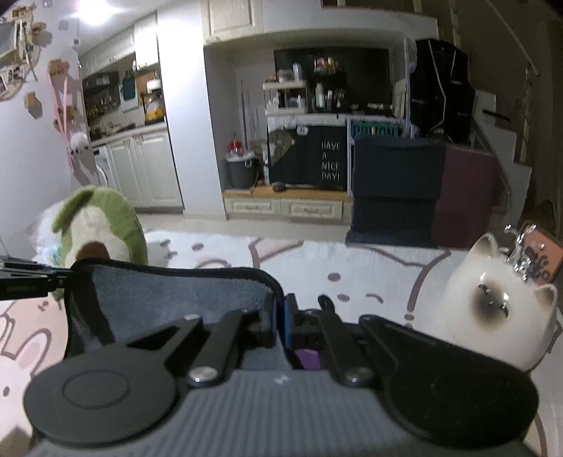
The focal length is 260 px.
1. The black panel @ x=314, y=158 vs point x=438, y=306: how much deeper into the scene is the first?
1.59 m
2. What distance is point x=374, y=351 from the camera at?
0.07 m
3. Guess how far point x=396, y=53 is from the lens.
1.49 m
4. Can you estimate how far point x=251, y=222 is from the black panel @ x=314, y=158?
0.75 m
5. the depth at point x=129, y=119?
2.45 m
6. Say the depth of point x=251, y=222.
2.19 m
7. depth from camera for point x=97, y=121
2.52 m
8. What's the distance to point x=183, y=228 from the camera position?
2.19 m
